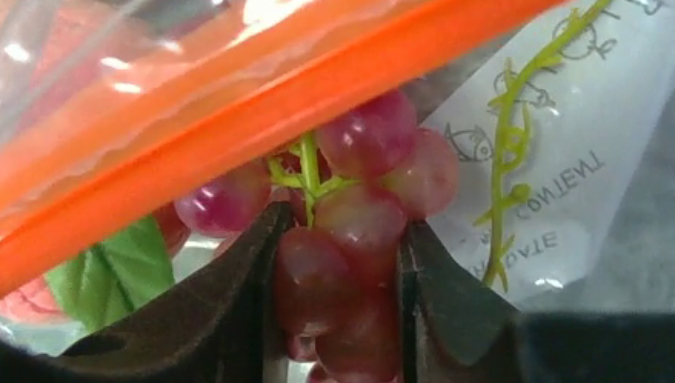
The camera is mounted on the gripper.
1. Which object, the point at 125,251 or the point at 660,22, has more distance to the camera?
point at 125,251
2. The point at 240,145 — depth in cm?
10.3
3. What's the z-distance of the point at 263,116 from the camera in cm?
10.1
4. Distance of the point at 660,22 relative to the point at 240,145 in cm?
8.4
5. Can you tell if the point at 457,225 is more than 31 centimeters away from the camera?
nope
